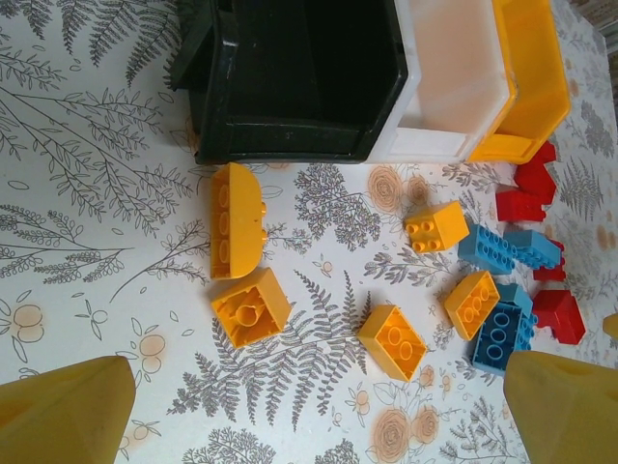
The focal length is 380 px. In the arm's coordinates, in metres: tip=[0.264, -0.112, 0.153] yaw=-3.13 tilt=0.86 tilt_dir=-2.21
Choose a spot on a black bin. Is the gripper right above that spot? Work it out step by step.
Black bin: pixel (290, 77)
Spot straight below the gripper: (171, 337)
Offset right in the picture ~ 0.069 m
Offset up in the picture ~ 0.178 m
Picture right, in the arm's axes = (cos(yaw), sin(yaw)) = (cos(-3.13), sin(-3.13)) = (-1.000, -0.012)
Picture up, in the arm's axes = (-sin(yaw), cos(yaw)) = (0.012, -1.000)
Move = offset right * picture right + offset up * picture up = 0.069 * (-1.000, -0.012) + 0.178 * (0.012, -1.000) = (-0.067, -0.179) m
Target = tip + move = (0.264, -0.112) + (-0.067, -0.179) = (0.197, -0.291) m
Length of the move = sqrt((-0.067)**2 + (-0.179)**2) = 0.191 m
Lined up (within 0.02 m)? 0.191 >= 0.02, so no
